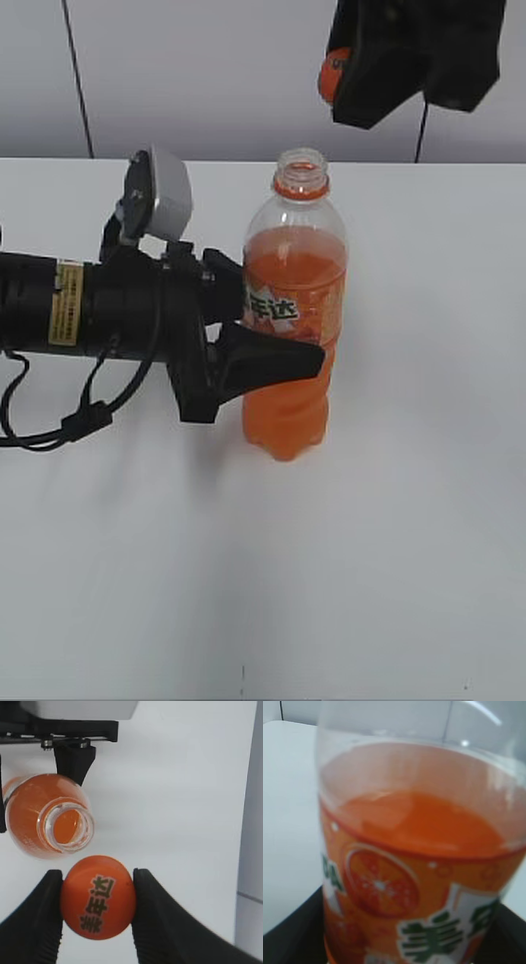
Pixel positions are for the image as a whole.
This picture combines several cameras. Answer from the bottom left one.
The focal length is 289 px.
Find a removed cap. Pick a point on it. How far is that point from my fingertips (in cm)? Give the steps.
Where the fingertips would meet: pixel (99, 892), depth ≈ 12.1 cm
Removed cap: pixel (97, 896), depth ≈ 10.2 cm
Forward = object depth - fingertip depth = 10.2 - 12.1 = -1.9 cm
Right of the fingertips ≈ 0.0 cm
Down from the fingertips ≈ -0.3 cm
Distance = √(forward² + right² + down²) = √((-1.9)² + 0.0² + (-0.3)²) = 1.9 cm
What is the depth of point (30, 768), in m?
0.363
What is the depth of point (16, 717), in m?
0.202
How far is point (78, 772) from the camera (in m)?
0.255
